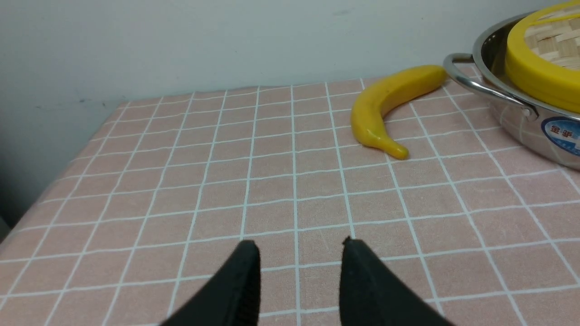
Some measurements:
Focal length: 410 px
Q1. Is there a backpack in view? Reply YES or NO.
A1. NO

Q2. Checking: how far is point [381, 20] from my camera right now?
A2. 545 mm

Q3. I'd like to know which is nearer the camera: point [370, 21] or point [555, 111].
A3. point [555, 111]

